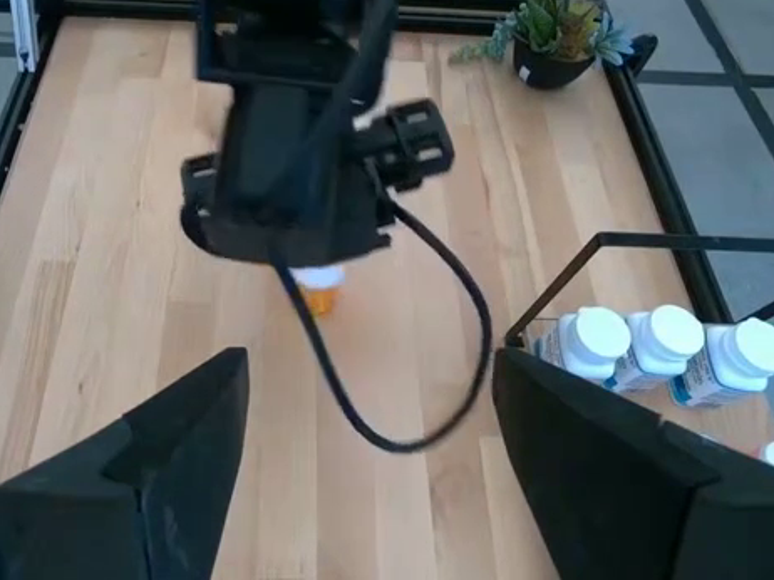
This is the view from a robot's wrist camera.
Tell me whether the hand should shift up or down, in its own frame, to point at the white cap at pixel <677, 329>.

Down.

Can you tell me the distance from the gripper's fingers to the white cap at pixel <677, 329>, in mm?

~377mm.

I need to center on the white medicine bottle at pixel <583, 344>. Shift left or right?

Right.

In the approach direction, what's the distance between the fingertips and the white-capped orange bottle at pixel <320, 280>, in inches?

~13.3in.

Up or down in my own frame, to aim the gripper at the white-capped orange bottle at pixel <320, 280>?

Down.

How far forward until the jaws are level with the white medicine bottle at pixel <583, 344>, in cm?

~24.6cm.

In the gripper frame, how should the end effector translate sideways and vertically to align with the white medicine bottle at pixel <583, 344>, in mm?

179mm to the right, 126mm down.

